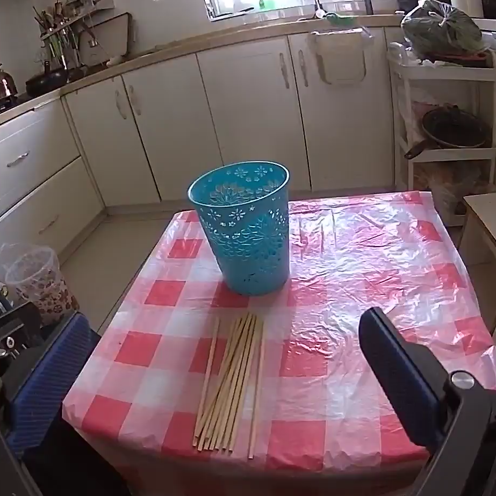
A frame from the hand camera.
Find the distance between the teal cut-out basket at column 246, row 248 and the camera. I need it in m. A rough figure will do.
0.41 m
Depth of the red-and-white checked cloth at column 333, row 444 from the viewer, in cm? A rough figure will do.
25 cm
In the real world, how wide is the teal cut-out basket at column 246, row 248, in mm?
110 mm
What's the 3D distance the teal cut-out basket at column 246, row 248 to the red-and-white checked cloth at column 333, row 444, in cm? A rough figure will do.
25 cm
